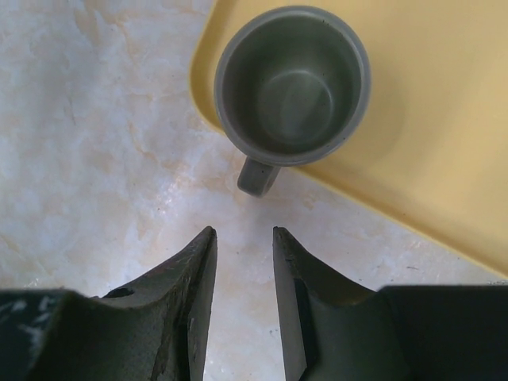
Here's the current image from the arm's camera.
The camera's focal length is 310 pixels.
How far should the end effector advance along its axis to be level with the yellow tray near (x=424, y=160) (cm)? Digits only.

4.4

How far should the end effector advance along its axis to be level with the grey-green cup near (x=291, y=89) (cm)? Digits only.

7.9

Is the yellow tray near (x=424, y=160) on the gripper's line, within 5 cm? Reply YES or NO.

NO

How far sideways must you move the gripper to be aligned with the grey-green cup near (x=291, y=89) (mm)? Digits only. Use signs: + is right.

25

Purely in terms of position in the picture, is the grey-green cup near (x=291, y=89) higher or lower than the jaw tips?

higher

